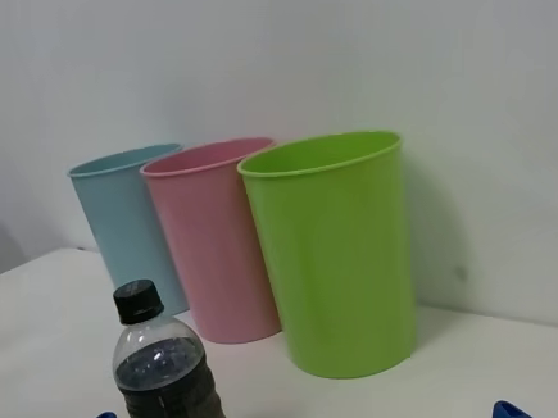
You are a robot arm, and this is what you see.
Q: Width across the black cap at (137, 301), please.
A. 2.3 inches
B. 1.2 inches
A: B. 1.2 inches
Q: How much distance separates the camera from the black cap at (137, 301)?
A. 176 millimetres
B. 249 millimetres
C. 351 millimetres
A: C. 351 millimetres
